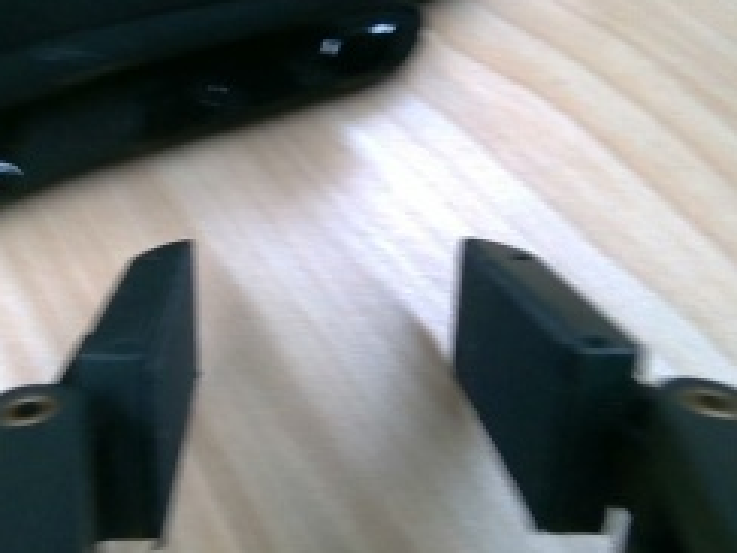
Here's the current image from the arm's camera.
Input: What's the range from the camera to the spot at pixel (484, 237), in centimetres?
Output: 12.7 centimetres.
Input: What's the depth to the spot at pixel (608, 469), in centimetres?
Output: 7.6 centimetres.
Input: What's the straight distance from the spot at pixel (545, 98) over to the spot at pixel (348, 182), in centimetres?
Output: 4.7 centimetres.
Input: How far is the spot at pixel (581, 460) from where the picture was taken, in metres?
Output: 0.075 metres.
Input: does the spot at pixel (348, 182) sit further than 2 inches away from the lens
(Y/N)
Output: Y.
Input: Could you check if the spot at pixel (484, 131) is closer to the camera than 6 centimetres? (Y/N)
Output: N.
